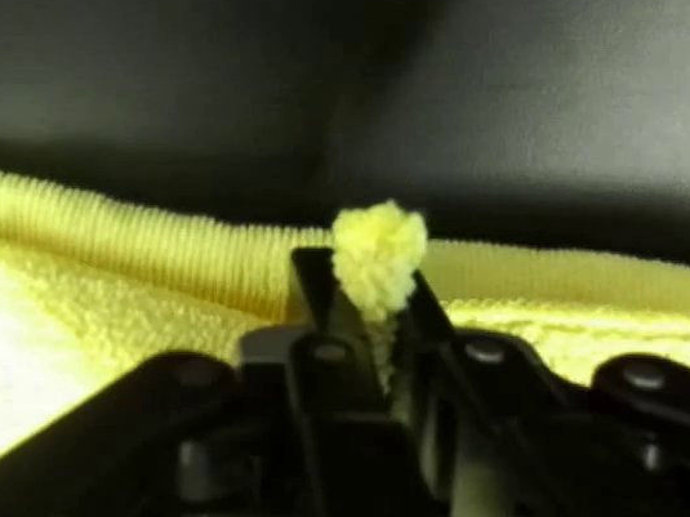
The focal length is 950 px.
the spot at column 266, row 406 distance from viewpoint (centimeters)	12.5
depth at the spot at column 116, row 208 (centimeters)	19.6
the spot at column 19, row 224 camera depth (centimeters)	19.2
distance from the spot at column 29, row 48 to the spot at column 384, row 454 (centimeters)	12.3
more distant: the spot at column 384, row 454 or the spot at column 29, row 48	spot at column 29, row 48
estimated depth of the spot at column 75, row 160 (centimeters)	19.6
measured depth of the spot at column 90, row 236 (centimeters)	19.4
